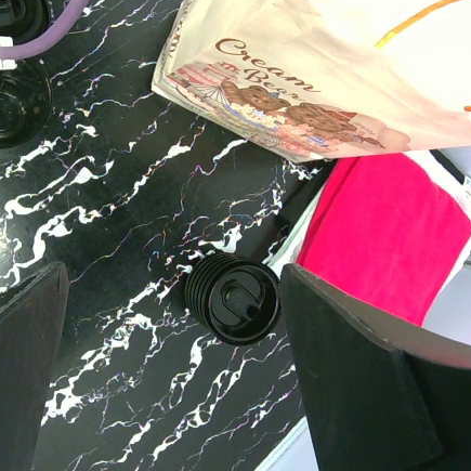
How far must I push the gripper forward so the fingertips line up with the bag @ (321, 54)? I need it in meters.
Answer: About 0.170 m.
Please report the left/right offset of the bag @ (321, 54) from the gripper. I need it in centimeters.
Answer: 9.4 cm right.
